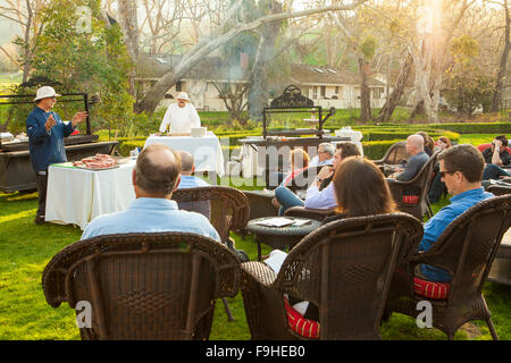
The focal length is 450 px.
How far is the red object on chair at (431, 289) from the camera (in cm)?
276.4
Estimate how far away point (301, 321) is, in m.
2.322
